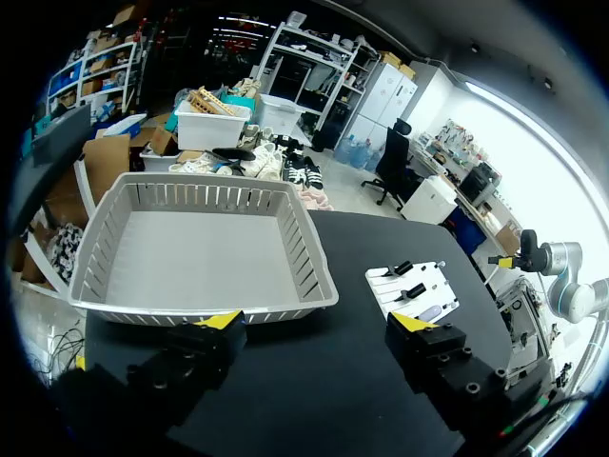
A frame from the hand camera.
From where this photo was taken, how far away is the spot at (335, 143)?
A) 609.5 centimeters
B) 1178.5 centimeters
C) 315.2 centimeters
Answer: C)
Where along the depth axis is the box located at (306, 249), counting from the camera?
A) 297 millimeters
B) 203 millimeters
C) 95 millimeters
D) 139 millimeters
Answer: A)
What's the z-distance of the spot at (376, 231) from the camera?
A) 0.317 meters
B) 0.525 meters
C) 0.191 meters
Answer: B)
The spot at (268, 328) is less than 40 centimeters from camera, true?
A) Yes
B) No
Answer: A)
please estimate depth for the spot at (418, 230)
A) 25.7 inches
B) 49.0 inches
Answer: A)
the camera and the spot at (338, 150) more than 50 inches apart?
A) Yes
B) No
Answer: A)
